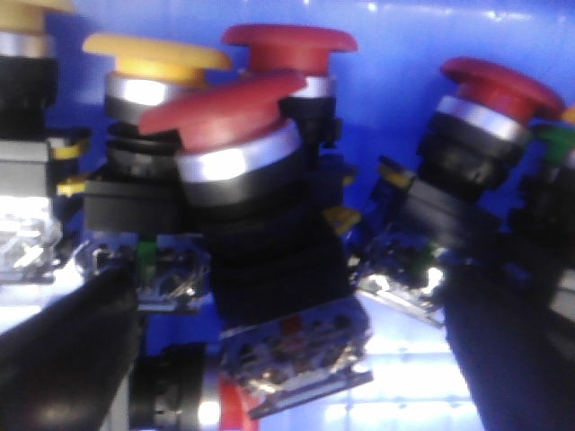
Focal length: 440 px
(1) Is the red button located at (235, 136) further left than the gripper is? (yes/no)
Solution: Yes.
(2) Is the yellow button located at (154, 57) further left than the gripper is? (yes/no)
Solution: Yes.
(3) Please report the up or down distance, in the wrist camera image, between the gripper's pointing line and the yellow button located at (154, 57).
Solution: 65 millimeters up.
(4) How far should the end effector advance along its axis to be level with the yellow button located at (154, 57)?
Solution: Approx. 22 millimeters.
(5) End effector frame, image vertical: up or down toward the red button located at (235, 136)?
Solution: Up.
